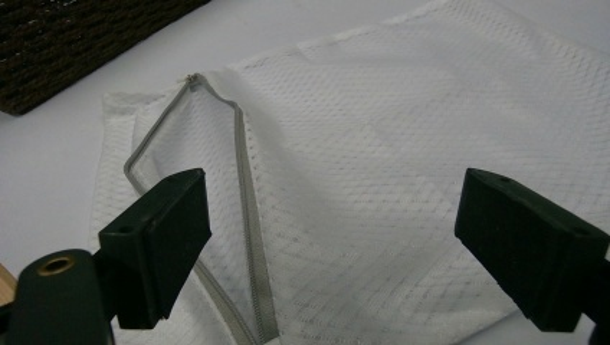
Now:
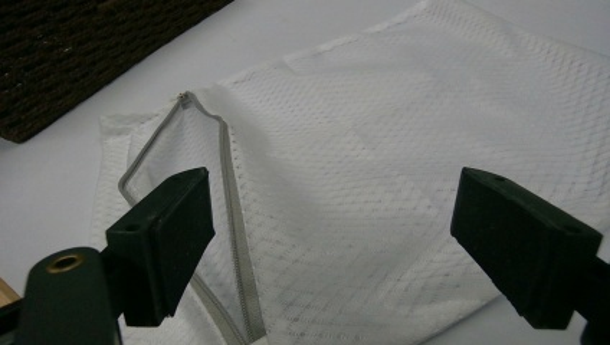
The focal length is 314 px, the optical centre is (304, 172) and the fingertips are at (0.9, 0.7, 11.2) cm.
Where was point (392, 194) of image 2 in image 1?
[410, 195]
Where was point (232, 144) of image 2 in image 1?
[247, 132]
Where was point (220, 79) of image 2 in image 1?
[231, 63]
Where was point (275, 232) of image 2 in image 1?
[292, 228]
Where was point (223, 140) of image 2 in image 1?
[238, 127]
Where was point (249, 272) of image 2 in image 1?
[263, 269]
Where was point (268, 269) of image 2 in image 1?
[283, 267]
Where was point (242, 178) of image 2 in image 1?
[257, 170]
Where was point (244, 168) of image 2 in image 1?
[259, 159]
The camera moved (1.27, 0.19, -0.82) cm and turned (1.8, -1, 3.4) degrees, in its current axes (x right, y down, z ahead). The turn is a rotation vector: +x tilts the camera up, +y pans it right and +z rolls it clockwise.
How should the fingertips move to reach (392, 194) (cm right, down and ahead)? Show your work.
In image 1: (410, 195)
Lens distortion: small
Without the rotation = (410, 195) rotated by (-1.8, 1, -3.4) degrees = (418, 199)
Disparity in x = 418 - 392 = 26 px
Pixels from centre = 418 - 304 = 114 px
Depth = (focal length × move right - pixels from centre × move ahead) / disparity = (314 × 1.27 - 114 × (-0.82)) / 26 = (398.78 - (-93.48)) / 26 = 492.26 / 26 = 18.9 cm
Right of the camera = (x - centre x) × depth / focal length = (392 - 304) × 18.9 / 314 = 5.3 cm
Down from the camera = (y - centre y) × depth / focal length = (194 - 172) × 18.9 / 314 = 1.3 cm
From the fingertips = (right, down, depth) - fingertips = (5.3, 1.3, 18.9) - (0.9, 0.7, 11.2) = (4.4, 0.6, 7.7) cm
Would closing now pinch that exact spot? no
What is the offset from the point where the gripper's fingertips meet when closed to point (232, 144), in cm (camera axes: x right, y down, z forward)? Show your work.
In image 1: (247, 132)
Lens distortion: small
Without the rotation = (247, 132) rotated by (-1.8, 1, -3.4) degrees = (251, 145)
Disparity in x = 251 - 232 = 19 px
Pixels from centre = 251 - 304 = -53 px
Depth = (focal length × move right - pixels from centre × move ahead) / disparity = (314 × 1.27 - (-53) × (-0.82)) / 19 = (398.78 - 43.46) / 19 = 355.32 / 19 = 18.7 cm
Right of the camera = (x - centre x) × depth / focal length = (232 - 304) × 18.7 / 314 = -4.3 cm
Down from the camera = (y - centre y) × depth / focal length = (144 - 172) × 18.7 / 314 = -1.7 cm
From the fingertips = (right, down, depth) - fingertips = (-4.3, -1.7, 18.7) - (0.9, 0.7, 11.2) = (-5.2, -2.4, 7.5) cm
Would closing now pinch that exact spot? no
